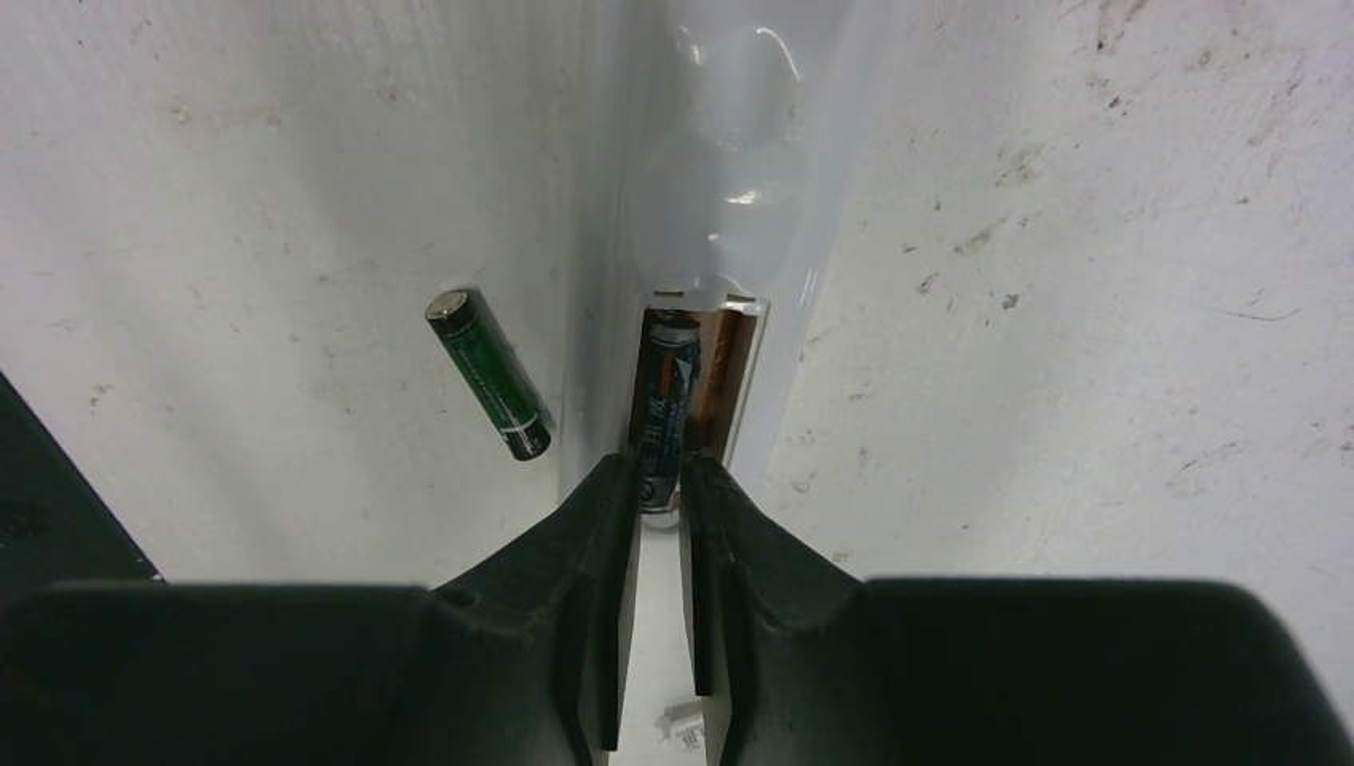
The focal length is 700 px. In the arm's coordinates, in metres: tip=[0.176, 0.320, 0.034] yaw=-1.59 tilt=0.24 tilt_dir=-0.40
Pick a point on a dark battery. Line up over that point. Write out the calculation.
Dark battery: at (669, 350)
Where the gripper would land: (658, 466)
Offset right in the image ≈ 0.003 m
Offset up in the image ≈ 0.030 m
Image right, in the arm's axes = (cos(yaw), sin(yaw)) = (cos(-1.59), sin(-1.59)) = (-0.019, -1.000)
Image up, in the arm's axes = (-sin(yaw), cos(yaw)) = (1.000, -0.019)
Move = offset right × image right + offset up × image up = 0.003 × (-0.019, -1.000) + 0.030 × (1.000, -0.019) = (0.030, -0.004) m
Target = tip + move = (0.176, 0.320) + (0.030, -0.004) = (0.206, 0.316) m
Length of the move = √(0.030² + (-0.004)²) = 0.030 m
Already lined up (within 0.02 m)? 0.030 ≥ 0.02, so no
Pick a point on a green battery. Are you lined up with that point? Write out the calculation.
Green battery: at (471, 343)
Where the gripper would land: (658, 466)
Offset right in the image ≈ -0.037 m
Offset up in the image ≈ 0.023 m
Image right, in the arm's axes = (cos(yaw), sin(yaw)) = (cos(-1.59), sin(-1.59)) = (-0.019, -1.000)
Image up, in the arm's axes = (-sin(yaw), cos(yaw)) = (1.000, -0.019)
Move = offset right × image right + offset up × image up = -0.037 × (-0.019, -1.000) + 0.023 × (1.000, -0.019) = (0.024, 0.037) m
Target = tip + move = (0.176, 0.320) + (0.024, 0.037) = (0.200, 0.357) m
Length of the move = √(0.024² + 0.037²) = 0.044 m
Lined up (within 0.02 m)? 0.044 ≥ 0.02, so no
